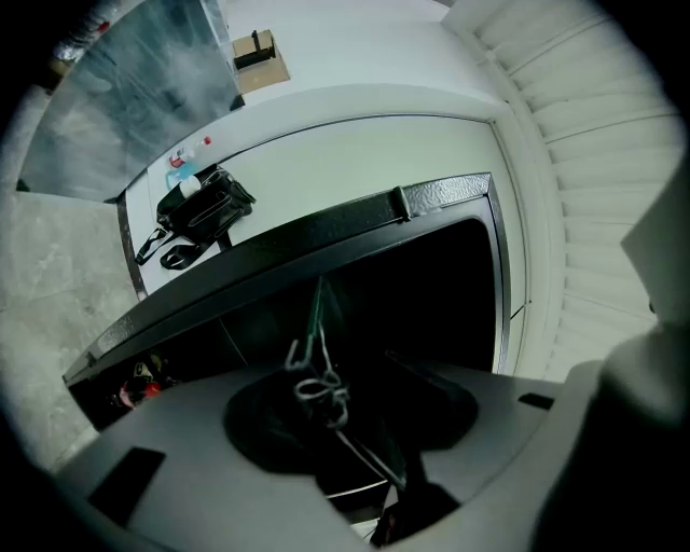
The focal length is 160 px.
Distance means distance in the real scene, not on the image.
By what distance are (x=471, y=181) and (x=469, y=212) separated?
0.03 meters

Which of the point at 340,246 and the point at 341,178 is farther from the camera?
the point at 341,178

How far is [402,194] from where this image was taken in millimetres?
96

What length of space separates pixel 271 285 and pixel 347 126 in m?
0.97

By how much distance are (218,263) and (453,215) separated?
163mm

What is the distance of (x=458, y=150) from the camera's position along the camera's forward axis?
0.79 meters

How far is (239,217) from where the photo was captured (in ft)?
1.88

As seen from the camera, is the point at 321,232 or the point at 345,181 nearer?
the point at 321,232

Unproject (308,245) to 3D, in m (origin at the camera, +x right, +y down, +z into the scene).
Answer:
(-0.022, -0.017, 0.090)

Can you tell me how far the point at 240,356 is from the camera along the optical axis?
1.155ft

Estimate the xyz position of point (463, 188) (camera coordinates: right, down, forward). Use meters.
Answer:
(0.093, -0.069, 0.105)

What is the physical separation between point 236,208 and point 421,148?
100.1 centimetres

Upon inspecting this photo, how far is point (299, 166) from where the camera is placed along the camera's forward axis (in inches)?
26.34

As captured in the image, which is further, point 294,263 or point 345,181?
point 345,181

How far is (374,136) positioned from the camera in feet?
2.31

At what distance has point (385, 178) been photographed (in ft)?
2.44

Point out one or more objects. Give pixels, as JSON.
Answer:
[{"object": "bent wire", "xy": [316, 371]}]

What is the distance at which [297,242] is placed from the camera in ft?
0.29
